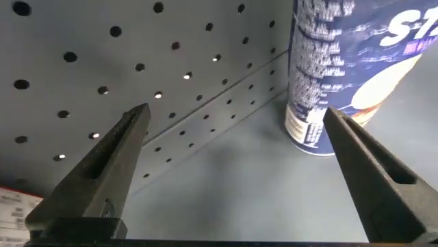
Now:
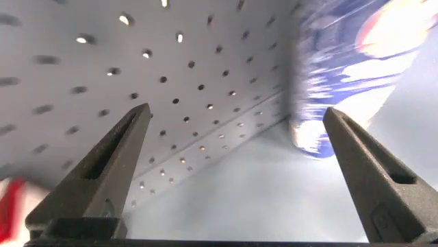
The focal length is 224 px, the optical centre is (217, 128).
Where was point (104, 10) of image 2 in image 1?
out of view
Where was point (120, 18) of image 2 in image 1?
out of view
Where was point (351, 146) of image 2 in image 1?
on the gripper
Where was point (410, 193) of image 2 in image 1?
on the gripper
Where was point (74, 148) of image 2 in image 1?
[30, 115]
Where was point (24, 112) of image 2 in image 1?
out of view
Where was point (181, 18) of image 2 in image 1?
out of view
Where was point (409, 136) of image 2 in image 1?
out of view
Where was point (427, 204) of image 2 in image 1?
on the gripper
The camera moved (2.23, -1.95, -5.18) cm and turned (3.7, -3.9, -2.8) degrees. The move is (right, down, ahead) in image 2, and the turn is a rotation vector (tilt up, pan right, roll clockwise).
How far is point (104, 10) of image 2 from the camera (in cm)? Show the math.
In image 1: out of view, so can't triangulate
Depth by eye ≈ 12.9 cm
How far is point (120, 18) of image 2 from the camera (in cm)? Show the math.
In image 1: out of view, so can't triangulate
Depth by eye ≈ 13.6 cm
